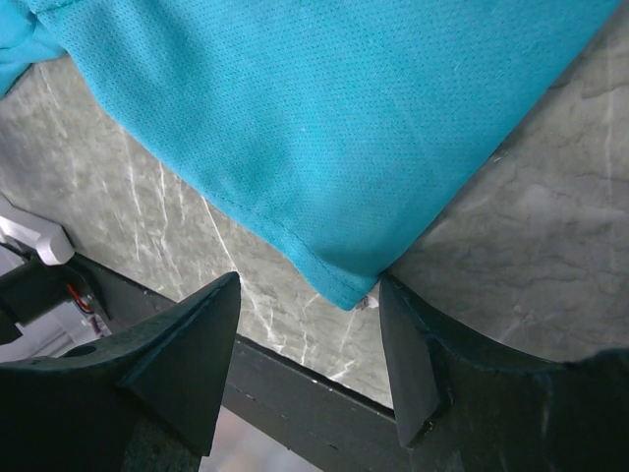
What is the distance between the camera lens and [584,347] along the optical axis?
0.115m

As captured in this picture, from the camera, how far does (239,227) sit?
190mm

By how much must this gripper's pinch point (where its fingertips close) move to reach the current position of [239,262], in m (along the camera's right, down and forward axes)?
(-0.040, -0.003, 0.060)

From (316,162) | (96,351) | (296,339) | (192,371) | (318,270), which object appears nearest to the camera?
(96,351)

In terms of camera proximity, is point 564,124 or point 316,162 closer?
point 564,124

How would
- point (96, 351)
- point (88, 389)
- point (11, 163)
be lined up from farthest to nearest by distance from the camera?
1. point (11, 163)
2. point (96, 351)
3. point (88, 389)

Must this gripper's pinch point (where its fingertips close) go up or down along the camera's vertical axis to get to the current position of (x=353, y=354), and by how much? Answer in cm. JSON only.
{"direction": "down", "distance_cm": 4.1}

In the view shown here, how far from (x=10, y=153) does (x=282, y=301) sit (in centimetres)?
32.6

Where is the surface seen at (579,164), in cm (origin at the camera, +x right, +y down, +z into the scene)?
(6.1, -1.6, 9.0)

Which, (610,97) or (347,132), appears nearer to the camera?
(610,97)

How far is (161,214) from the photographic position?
235 mm

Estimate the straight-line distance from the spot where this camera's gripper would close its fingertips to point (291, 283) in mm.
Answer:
43

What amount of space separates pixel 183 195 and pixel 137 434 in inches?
6.06

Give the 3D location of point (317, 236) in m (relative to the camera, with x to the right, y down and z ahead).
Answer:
(-0.002, 0.001, 0.144)

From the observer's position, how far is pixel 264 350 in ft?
0.828

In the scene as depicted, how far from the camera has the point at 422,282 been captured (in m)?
0.140

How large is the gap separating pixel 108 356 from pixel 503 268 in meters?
0.106

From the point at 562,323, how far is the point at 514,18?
8.7 cm

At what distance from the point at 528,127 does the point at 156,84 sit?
0.118 meters

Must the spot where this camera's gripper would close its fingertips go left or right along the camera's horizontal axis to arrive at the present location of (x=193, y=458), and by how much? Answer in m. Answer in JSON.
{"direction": "left", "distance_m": 0.027}

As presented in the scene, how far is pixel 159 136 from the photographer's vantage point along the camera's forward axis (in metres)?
0.144

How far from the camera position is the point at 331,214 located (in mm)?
134

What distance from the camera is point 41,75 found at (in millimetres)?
229

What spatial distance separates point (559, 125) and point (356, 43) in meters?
0.052

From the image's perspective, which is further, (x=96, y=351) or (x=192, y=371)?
(x=192, y=371)

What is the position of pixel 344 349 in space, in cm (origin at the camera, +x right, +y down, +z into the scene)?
(1.1, 5.8, 19.4)

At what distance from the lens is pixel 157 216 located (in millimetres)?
239
